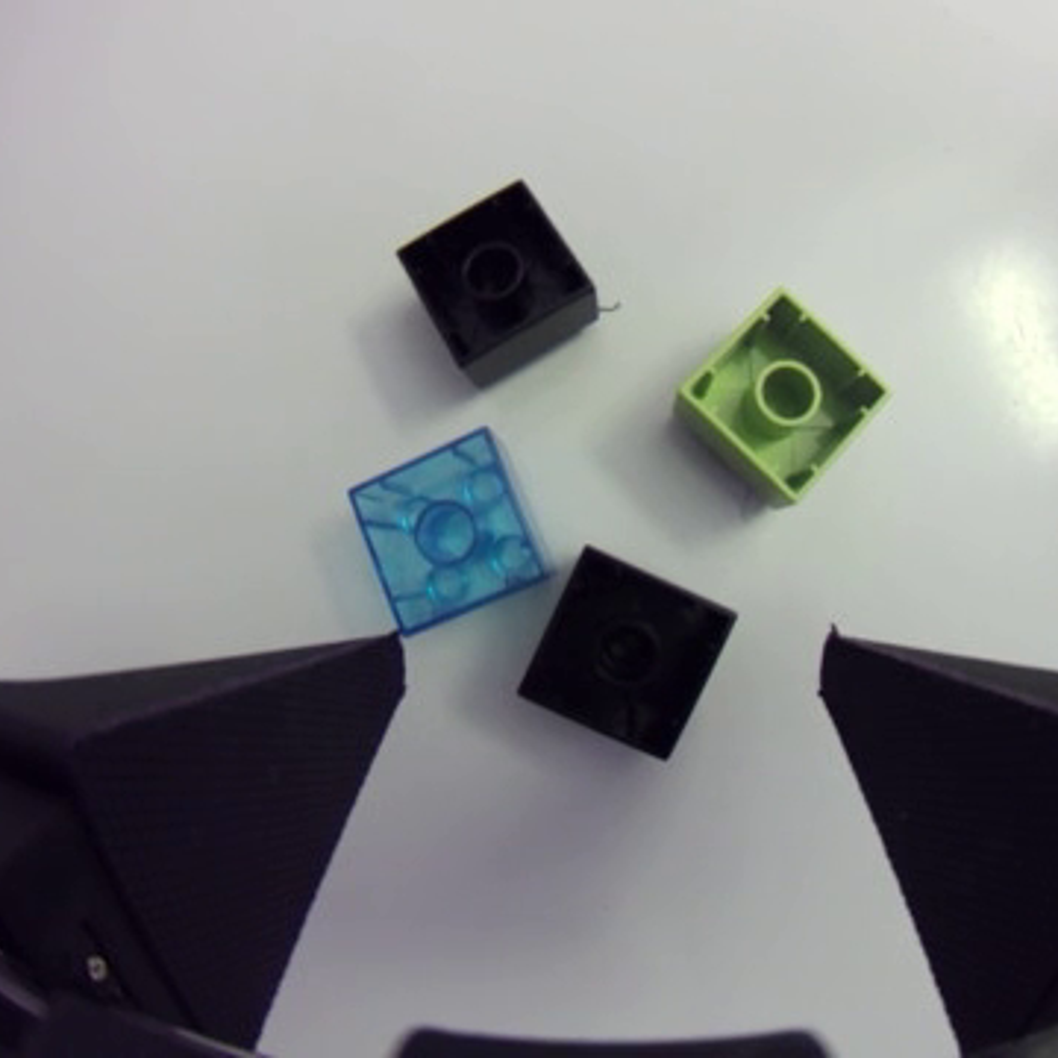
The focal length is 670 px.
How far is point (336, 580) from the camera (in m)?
0.146
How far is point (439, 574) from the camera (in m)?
0.124
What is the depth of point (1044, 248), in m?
0.150
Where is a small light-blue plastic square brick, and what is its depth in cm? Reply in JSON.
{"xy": [445, 524], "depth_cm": 12.6}
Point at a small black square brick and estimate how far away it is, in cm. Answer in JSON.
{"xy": [633, 636], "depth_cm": 12.4}
